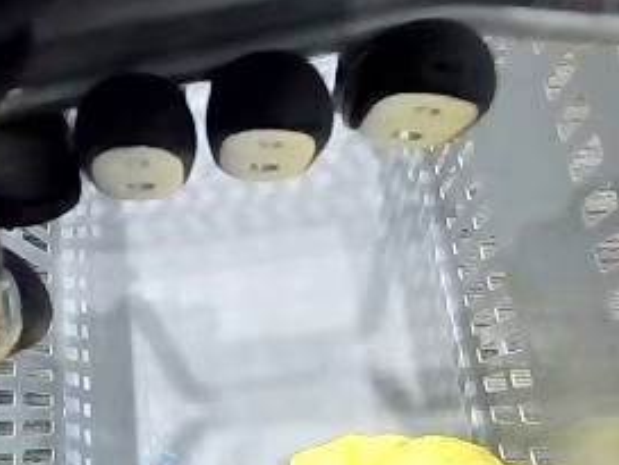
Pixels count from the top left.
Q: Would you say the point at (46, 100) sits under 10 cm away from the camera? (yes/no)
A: Yes.
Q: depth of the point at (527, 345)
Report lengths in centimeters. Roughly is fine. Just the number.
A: 26
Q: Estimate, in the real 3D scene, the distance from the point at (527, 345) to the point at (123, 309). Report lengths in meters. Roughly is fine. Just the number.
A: 0.19
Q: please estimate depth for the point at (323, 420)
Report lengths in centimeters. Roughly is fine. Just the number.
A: 34
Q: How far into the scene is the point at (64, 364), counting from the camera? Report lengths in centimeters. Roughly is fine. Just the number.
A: 34
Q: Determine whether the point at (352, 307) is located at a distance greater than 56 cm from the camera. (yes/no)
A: No.
